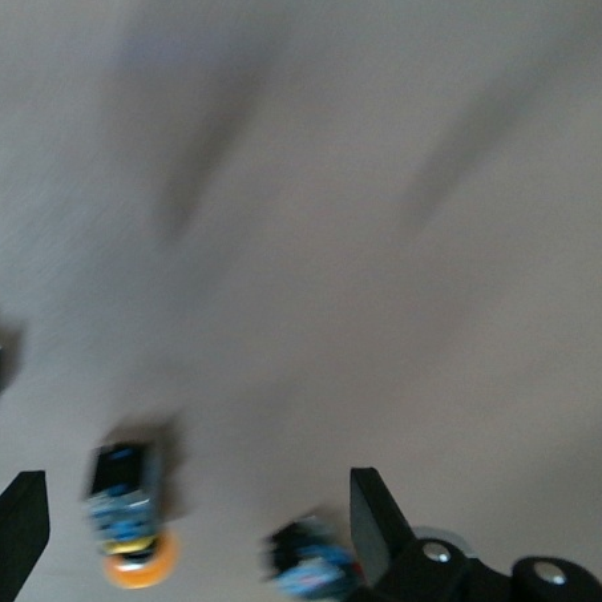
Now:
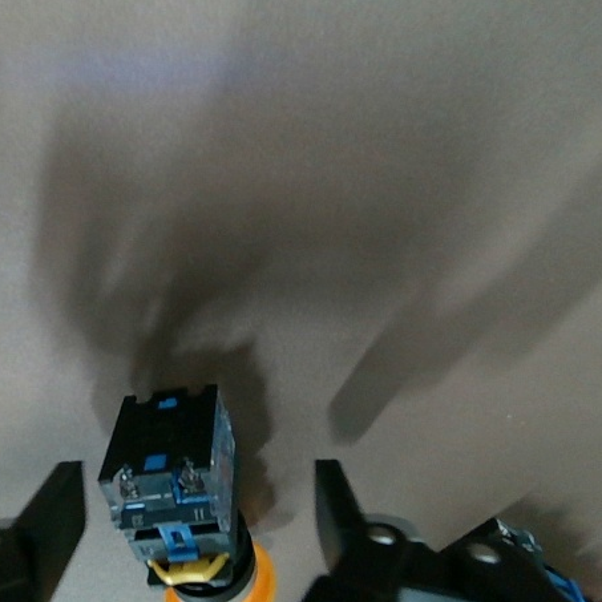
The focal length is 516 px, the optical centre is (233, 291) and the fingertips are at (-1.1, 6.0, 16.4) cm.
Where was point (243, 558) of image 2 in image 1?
[160, 537]
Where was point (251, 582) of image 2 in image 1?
[163, 550]
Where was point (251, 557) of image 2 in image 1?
[164, 536]
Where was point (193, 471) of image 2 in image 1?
[136, 492]
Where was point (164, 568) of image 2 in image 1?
[114, 543]
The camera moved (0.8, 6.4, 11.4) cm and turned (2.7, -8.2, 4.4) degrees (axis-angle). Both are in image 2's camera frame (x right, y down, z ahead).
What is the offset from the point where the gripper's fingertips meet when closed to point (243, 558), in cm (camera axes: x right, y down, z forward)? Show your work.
In image 1: (160, 537)
Lens distortion: small
Corrected for the turn = (160, 537) rotated by (-2.7, 8.2, -4.4) degrees = (254, 568)
Disparity in x = 254 - 243 = 11 px
Pixels from centre = 254 - 233 = 21 px
Depth = (focal length * move right - pixels from centre * move ahead) / disparity = (516 * 0.8 - 21 * 11.4) / 11 = (412.8 - 239.4) / 11 = 173.4 / 11 = 15.8 cm
Right of the camera = (x - centre x) * depth / focal length = (243 - 233) * 15.8 / 516 = 0.3 cm
Down from the camera = (y - centre y) * depth / focal length = (558 - 291) * 15.8 / 516 = 8.2 cm
Offset = (right, down, depth) - fingertips = (0.3, 8.2, 15.8) - (-1.1, 6.0, 16.4) = (1.4, 2.2, -0.6) cm
Between the fingers? no
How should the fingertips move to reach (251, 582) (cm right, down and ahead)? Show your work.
In image 1: (163, 550)
Lens distortion: small
Corrected for the turn = (163, 550) rotated by (-2.7, 8.2, -4.4) degrees = (258, 581)
Disparity in x = 258 - 251 = 7 px, too small to triangulate
Depth by eye ~ 16.6 cm
Right of the camera = (x - centre x) * depth / focal length = (251 - 233) * 16.6 / 516 = 0.6 cm
Down from the camera = (y - centre y) * depth / focal length = (582 - 291) * 16.6 / 516 = 9.4 cm
Offset = (right, down, depth) - fingertips = (0.6, 9.4, 16.6) - (-1.1, 6.0, 16.4) = (1.7, 3.4, 0.2) cm
Between the fingers? no
